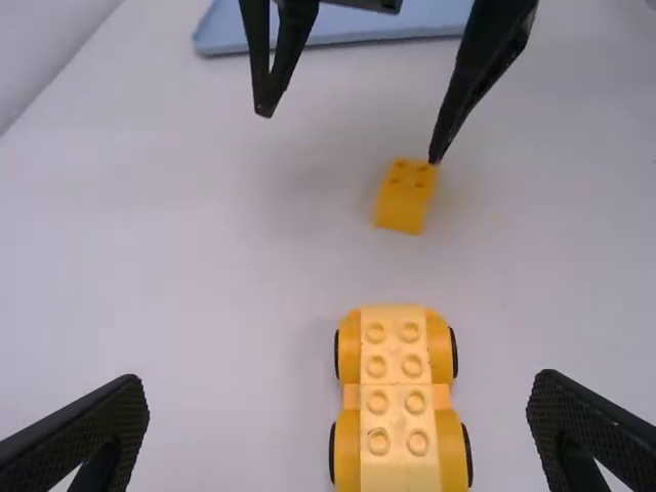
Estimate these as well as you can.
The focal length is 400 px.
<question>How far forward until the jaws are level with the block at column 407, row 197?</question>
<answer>about 18.0 centimeters</answer>
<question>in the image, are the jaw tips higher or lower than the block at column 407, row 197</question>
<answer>lower</answer>
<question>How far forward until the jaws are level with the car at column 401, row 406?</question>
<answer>about 5.5 centimeters</answer>
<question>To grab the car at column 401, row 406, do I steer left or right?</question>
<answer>right</answer>
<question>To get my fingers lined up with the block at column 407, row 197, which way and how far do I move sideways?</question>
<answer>right: 4.5 centimeters</answer>
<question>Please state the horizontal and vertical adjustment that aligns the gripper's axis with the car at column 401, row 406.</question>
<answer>right: 2.7 centimeters, then down: 6.4 centimeters</answer>
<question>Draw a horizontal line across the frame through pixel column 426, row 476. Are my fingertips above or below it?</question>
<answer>above</answer>
